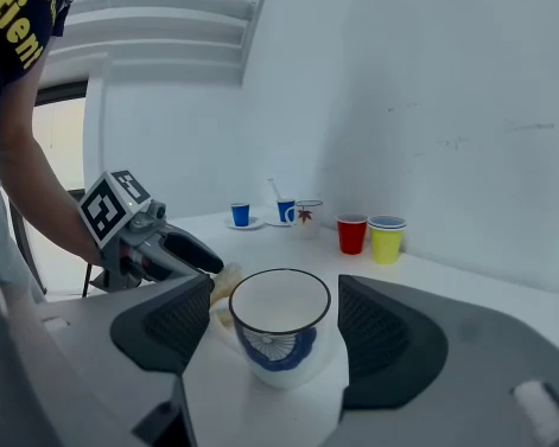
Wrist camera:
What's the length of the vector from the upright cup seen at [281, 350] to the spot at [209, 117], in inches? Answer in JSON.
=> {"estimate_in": 49.7}
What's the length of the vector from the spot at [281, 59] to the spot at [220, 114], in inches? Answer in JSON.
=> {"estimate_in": 24.3}
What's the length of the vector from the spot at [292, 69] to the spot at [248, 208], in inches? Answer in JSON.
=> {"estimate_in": 22.2}
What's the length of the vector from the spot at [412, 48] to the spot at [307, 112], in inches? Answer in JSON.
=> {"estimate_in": 14.7}
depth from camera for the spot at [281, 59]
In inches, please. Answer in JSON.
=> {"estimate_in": 22.3}
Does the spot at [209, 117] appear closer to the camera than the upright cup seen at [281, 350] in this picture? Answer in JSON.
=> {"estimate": false}
